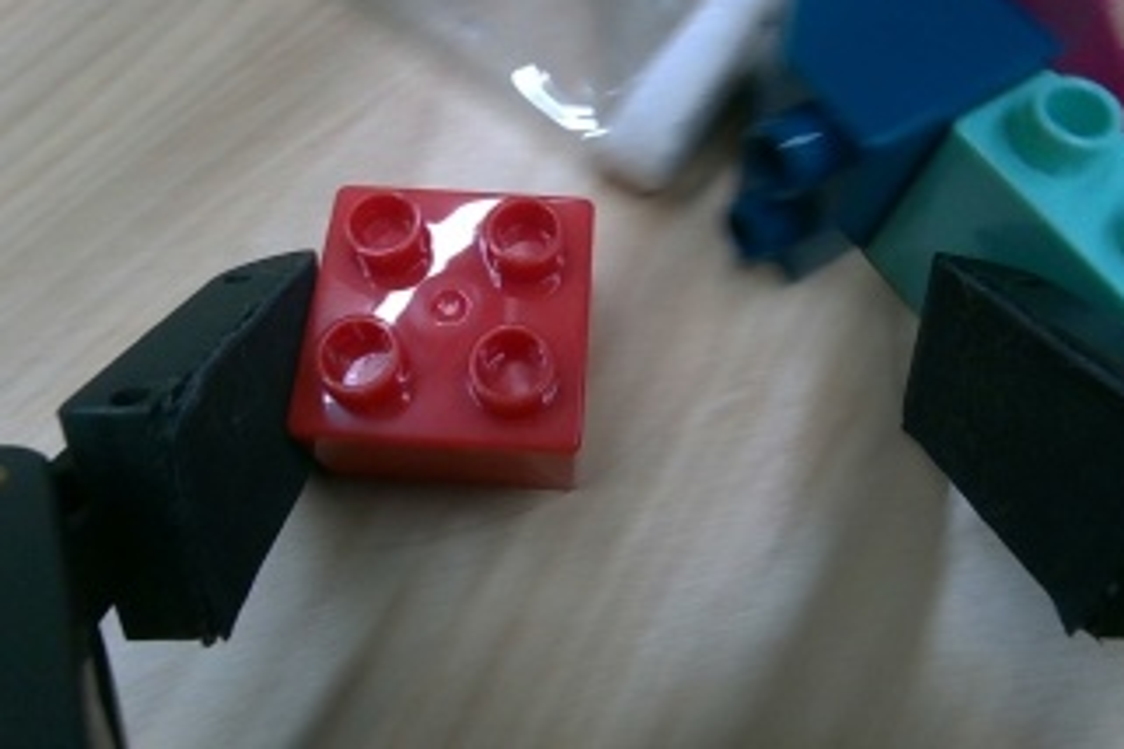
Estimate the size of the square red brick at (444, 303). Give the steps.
Real size: about 3.4 cm
Opposite edges: (431, 477), (453, 190)
Apparent size = sqrt((453 - 431)^2 + (477 - 190)^2) = 288 px
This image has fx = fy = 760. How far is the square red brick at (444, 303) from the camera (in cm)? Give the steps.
Distance = focal length * real size / apparent size = 760 * 3.4 / 288 = 9.0 cm
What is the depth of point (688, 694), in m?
0.087
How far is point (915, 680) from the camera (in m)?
0.088
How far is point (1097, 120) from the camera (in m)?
0.086
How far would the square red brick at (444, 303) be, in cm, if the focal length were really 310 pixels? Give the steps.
Distance = focal length * real size / apparent size = 310 * 3.4 / 288 = 3.7 cm
